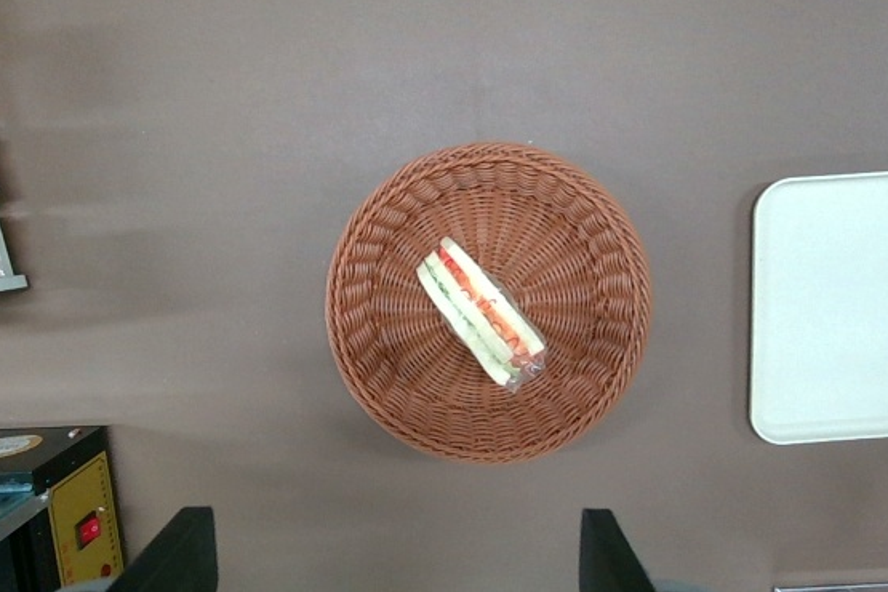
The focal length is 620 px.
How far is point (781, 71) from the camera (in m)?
0.57
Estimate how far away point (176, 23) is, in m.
0.57
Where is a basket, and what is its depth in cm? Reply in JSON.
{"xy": [488, 420], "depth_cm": 61.6}
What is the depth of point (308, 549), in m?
0.66
